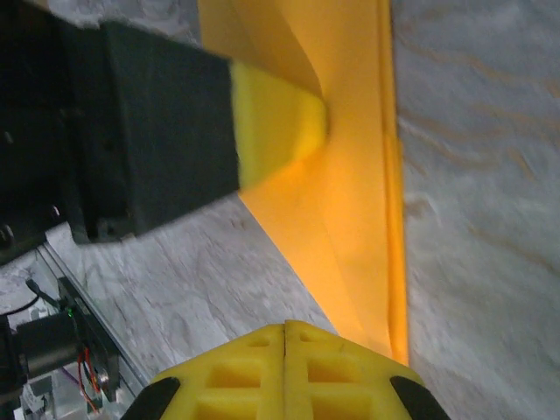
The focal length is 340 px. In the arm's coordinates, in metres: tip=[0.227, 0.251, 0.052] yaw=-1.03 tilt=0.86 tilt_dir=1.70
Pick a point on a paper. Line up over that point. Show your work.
Paper: pixel (350, 192)
Spot straight below the gripper: (363, 300)
Offset right in the picture: about -0.006 m
Offset up in the picture: about 0.037 m
Picture right, in the arm's axes = (cos(yaw), sin(yaw)) = (cos(-1.03), sin(-1.03)) = (0.515, -0.857)
Picture up, in the arm's axes = (-sin(yaw), cos(yaw)) = (0.857, 0.515)
Move = offset right * picture right + offset up * picture up = -0.006 * (0.515, -0.857) + 0.037 * (0.857, 0.515) = (0.029, 0.024) m
Target = tip + move = (0.227, 0.251) + (0.029, 0.024) = (0.256, 0.275) m
Length of the move = sqrt(0.029^2 + 0.024^2) = 0.038 m
Lined up already (within 0.02 m)? 0.038 >= 0.02, so no
